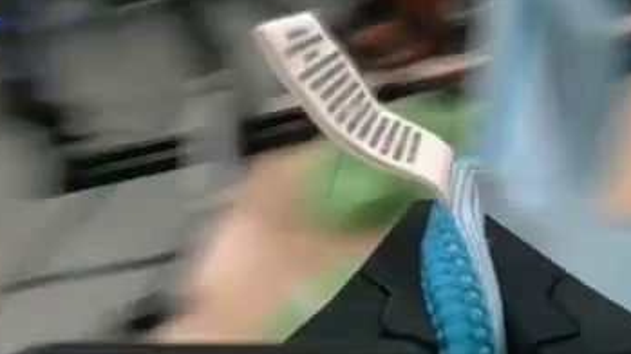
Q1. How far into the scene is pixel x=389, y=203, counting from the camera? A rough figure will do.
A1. 20 inches.

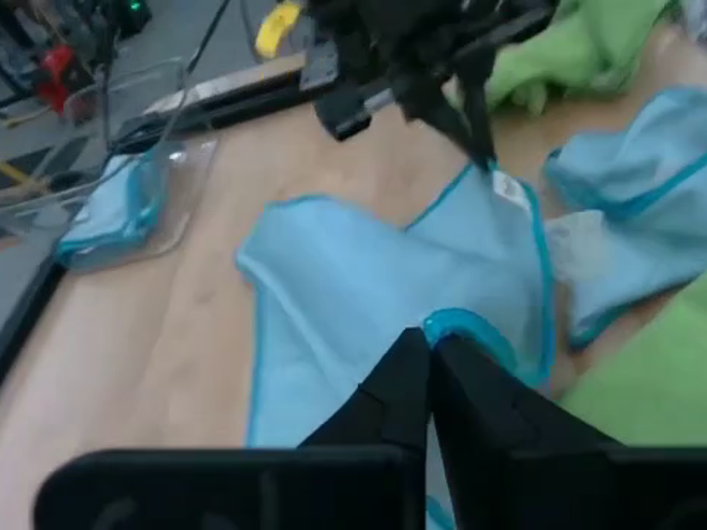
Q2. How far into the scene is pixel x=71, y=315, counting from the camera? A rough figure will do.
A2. 20 inches.

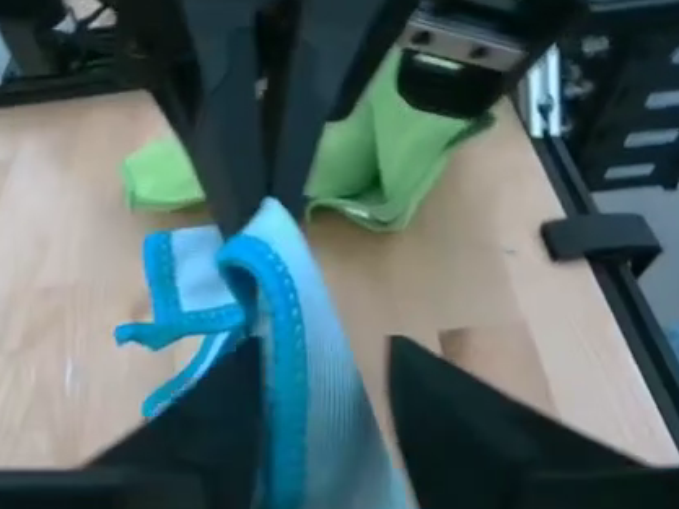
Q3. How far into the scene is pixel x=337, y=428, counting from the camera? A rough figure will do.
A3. 4 inches.

